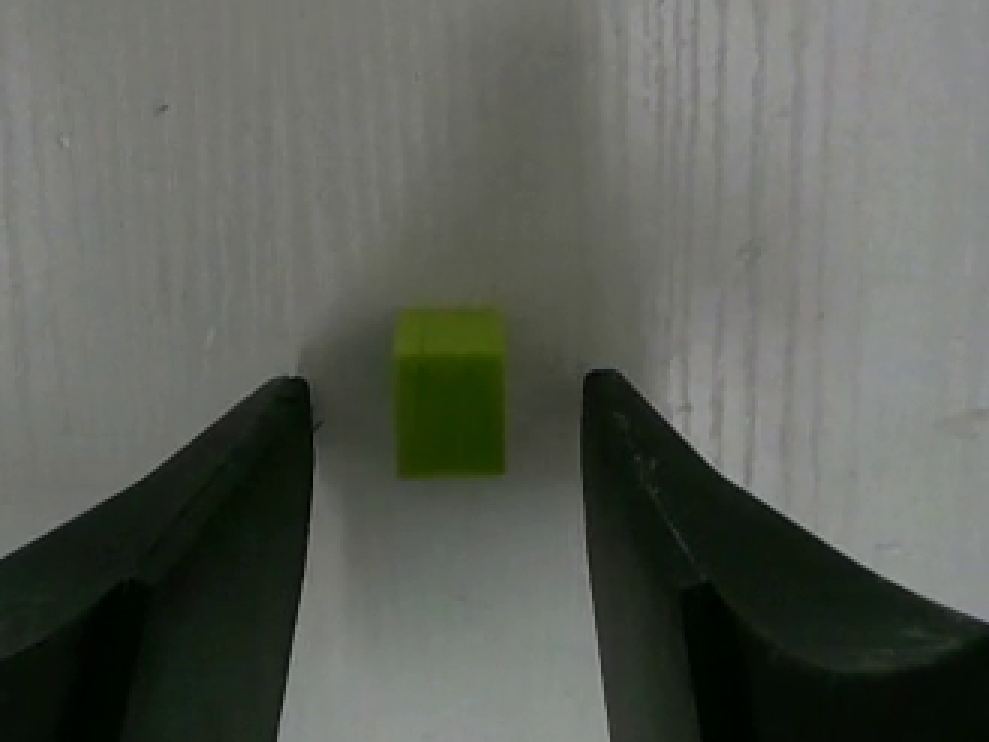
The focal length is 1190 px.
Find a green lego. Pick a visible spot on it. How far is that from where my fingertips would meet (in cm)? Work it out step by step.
Where the fingertips would meet: pixel (445, 403), depth ≈ 14.9 cm
Green lego: pixel (452, 352), depth ≈ 14.5 cm
Ahead = object depth - fingertip depth = 14.5 - 14.9 = -0.4 cm
Right of the fingertips ≈ 0.1 cm
Down from the fingertips ≈ -0.7 cm
Distance = √(ahead² + right² + down²) = √((-0.4)² + 0.1² + (-0.7)²) = 0.8 cm
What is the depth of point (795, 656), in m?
0.062
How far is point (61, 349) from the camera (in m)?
0.153
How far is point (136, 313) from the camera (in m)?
0.151
